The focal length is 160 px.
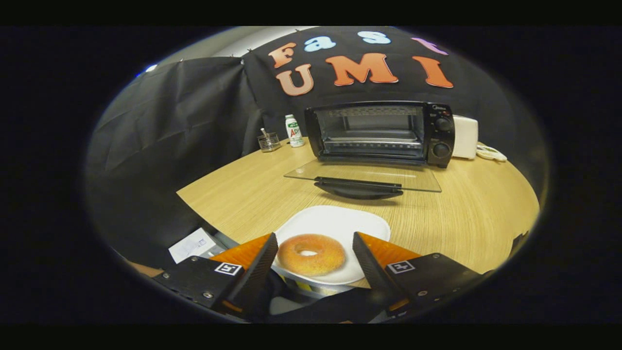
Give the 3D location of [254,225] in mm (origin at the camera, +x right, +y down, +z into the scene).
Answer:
(-111, 100, 257)

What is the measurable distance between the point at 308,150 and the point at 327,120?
0.242 m

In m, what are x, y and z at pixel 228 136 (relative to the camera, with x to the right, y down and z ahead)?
(-0.683, -0.368, 1.046)

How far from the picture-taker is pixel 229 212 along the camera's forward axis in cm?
31.1

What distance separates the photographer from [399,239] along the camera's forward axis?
17.2cm

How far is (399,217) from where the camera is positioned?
0.690ft

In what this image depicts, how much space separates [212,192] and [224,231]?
0.832 ft

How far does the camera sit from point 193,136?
0.796m

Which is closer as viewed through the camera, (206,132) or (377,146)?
(377,146)

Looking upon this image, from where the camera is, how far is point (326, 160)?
0.456 m

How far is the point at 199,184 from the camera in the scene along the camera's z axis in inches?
20.96

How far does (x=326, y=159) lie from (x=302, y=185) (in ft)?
0.426

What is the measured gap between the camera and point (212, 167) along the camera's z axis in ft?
3.253

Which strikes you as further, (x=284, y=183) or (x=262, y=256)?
(x=284, y=183)

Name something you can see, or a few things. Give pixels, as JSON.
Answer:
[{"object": "golden ring-shaped doughnut", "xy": [311, 253]}]

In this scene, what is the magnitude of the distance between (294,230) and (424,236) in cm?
19.1

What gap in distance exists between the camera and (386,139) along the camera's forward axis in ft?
1.142

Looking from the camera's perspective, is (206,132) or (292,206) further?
(206,132)
